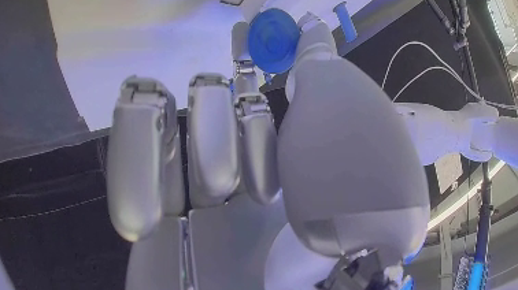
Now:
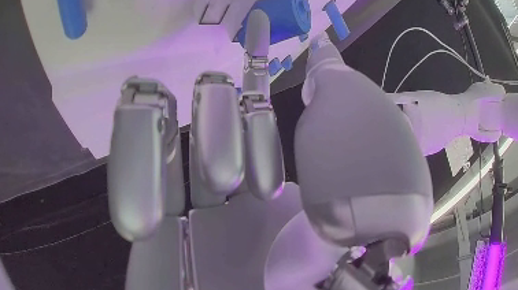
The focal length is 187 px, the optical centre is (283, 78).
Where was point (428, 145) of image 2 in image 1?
[422, 156]
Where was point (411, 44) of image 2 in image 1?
[412, 57]
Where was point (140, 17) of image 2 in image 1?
out of view
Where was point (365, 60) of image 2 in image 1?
[365, 68]
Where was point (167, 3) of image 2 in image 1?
out of view
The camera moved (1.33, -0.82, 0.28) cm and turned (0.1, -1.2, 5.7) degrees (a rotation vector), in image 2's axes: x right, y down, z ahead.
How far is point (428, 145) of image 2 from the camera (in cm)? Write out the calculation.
In image 1: (422, 156)
Lens distortion: too large to triangulate
Depth ≈ 30.3 cm
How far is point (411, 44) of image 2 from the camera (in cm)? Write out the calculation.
In image 1: (412, 57)
Lens distortion: too large to triangulate
Depth ≈ 60.9 cm
